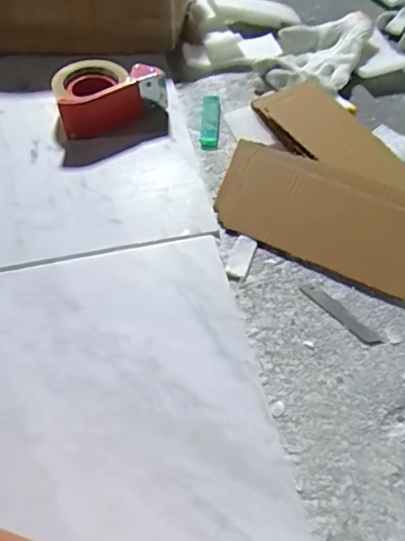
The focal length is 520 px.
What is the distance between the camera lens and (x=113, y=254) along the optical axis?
613 millimetres

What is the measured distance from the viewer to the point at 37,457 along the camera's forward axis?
0.473 m

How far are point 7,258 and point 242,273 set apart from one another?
0.269 meters

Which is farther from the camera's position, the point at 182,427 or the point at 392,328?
the point at 392,328

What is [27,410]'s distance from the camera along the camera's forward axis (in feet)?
1.641

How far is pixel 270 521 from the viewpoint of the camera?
44.0cm

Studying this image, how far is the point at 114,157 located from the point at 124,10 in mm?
230

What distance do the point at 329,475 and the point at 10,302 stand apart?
36.9 cm

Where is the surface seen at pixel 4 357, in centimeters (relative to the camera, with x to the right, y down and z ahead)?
(-19.9, 8.8, 53.2)

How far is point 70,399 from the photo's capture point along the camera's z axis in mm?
507

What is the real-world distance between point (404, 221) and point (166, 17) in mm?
478

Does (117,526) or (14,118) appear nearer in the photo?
(117,526)

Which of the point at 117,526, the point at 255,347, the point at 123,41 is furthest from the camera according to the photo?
the point at 123,41

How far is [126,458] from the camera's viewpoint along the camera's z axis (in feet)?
1.541

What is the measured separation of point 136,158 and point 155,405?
0.351m

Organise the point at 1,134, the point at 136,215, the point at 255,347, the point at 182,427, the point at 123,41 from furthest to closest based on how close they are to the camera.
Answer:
the point at 123,41 → the point at 1,134 → the point at 136,215 → the point at 255,347 → the point at 182,427

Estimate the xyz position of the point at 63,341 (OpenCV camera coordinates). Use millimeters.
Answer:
(-143, 74, 542)

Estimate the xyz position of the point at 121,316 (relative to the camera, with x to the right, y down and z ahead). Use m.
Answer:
(-0.085, 0.049, 0.556)

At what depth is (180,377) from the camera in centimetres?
51.8

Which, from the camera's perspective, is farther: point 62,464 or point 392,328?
point 392,328

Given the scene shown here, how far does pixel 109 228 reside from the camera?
0.628 metres

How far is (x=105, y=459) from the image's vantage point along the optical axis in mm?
470

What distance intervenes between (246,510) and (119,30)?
69.8cm
